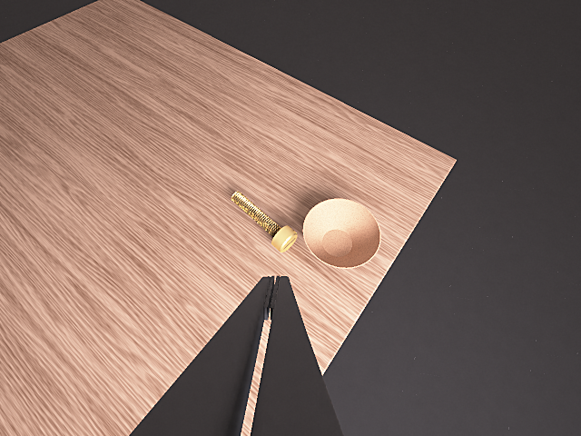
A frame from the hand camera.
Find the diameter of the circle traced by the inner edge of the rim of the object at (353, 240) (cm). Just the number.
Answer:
10.9
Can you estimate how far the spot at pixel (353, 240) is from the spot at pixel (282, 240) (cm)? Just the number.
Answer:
11.5
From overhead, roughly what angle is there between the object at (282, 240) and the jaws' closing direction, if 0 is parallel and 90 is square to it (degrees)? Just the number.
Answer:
44
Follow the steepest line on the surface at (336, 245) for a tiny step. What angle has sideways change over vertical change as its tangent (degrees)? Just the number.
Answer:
90
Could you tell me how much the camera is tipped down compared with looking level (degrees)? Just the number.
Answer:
61
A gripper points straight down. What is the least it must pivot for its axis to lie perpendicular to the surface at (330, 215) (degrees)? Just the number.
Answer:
50
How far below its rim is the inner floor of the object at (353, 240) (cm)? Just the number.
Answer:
4.0
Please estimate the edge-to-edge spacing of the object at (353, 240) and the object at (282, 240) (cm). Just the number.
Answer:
1.4
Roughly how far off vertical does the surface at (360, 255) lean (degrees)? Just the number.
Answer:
39
